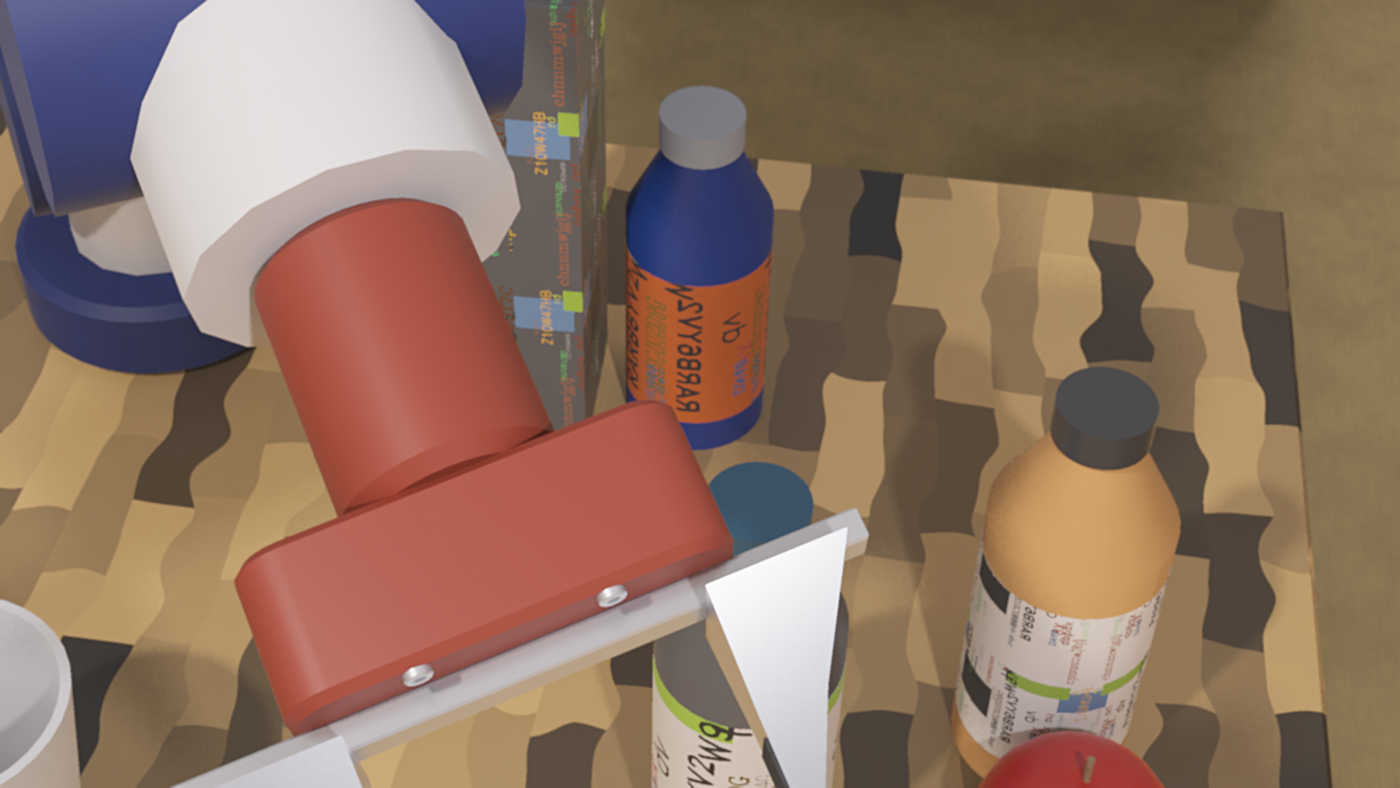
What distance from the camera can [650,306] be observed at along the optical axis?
0.798 metres

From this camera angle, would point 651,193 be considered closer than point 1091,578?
No

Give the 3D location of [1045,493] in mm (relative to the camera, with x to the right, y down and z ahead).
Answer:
(102, 29, 654)

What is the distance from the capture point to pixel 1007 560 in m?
0.667

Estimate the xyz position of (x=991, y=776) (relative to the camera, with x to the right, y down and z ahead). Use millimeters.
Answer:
(90, 119, 684)

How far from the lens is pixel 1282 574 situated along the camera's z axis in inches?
31.65

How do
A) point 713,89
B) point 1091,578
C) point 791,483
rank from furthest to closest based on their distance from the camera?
point 713,89
point 1091,578
point 791,483

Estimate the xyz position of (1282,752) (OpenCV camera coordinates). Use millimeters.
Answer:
(197, 121, 747)

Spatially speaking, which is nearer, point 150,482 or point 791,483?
point 791,483

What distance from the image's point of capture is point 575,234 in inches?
29.98

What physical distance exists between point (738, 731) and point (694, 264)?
20.3 cm

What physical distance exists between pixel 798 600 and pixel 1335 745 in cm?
122.4

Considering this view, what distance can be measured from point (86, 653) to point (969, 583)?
1.026 feet

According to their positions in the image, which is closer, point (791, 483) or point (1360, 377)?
point (791, 483)

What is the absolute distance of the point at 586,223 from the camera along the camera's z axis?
77.5 cm

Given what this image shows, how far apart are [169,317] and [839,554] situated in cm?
53.2

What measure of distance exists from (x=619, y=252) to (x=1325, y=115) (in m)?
1.240

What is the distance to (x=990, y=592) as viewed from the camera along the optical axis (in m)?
0.684

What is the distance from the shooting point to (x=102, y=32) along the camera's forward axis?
14.97 inches

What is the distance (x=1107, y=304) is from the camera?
0.906m

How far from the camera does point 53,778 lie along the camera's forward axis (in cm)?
63.3

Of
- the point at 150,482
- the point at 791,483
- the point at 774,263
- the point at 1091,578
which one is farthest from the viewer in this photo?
the point at 774,263

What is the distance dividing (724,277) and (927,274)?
6.30 inches
